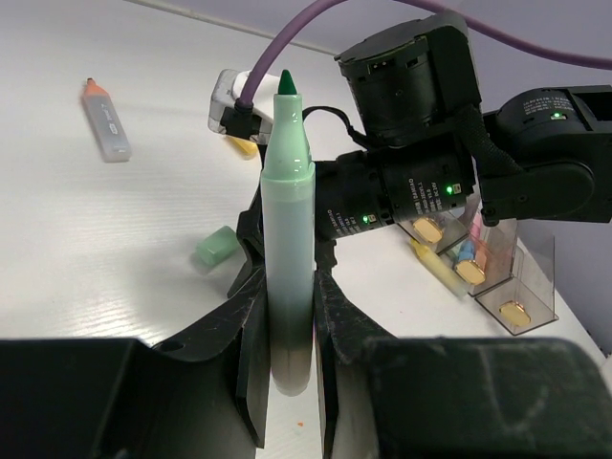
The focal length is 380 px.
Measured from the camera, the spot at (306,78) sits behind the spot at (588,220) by 40.6cm.
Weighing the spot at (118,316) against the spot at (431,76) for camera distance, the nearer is the spot at (431,76).
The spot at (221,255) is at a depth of 33.2cm.
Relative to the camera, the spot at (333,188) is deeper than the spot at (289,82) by 16.1cm.
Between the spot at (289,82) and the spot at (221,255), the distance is 25.6cm.
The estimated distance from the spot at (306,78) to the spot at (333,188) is 43.0cm.
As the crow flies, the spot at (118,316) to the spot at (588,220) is 31.3cm.
